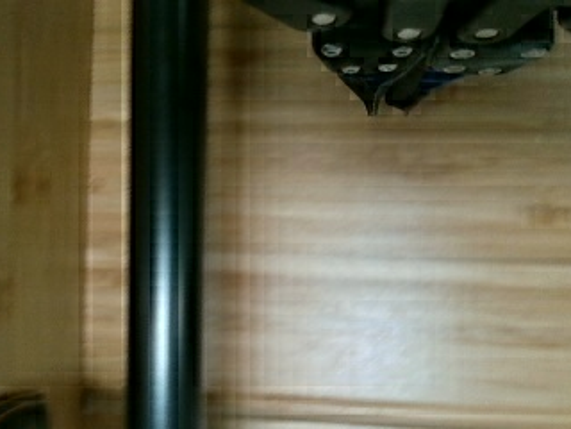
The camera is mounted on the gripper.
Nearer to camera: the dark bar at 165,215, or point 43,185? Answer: the dark bar at 165,215
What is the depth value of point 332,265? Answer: roughly 207 millimetres
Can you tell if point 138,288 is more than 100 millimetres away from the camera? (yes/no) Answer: yes
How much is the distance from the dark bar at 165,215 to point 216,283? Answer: roughly 70 millimetres
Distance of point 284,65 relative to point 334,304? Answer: roughly 93 millimetres
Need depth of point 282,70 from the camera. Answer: roughly 211 millimetres
